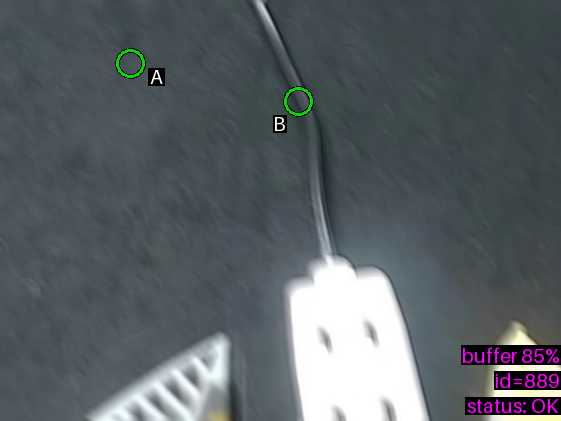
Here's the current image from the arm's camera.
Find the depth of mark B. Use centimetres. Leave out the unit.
23.4
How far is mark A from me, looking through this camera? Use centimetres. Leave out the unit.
24.5
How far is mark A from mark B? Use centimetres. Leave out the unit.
6.0
